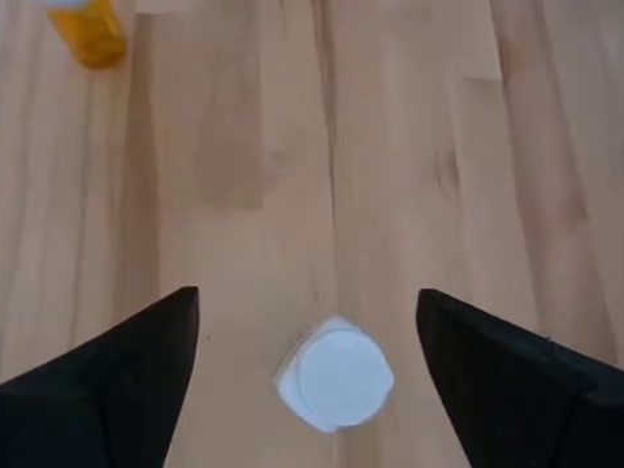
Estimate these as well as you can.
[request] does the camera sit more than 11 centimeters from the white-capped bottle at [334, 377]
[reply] yes
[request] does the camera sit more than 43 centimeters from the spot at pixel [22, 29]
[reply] no
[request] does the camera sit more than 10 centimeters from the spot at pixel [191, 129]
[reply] yes
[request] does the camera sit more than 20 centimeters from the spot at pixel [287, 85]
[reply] yes
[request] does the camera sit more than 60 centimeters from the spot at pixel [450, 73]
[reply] no
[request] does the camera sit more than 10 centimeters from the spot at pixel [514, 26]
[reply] yes
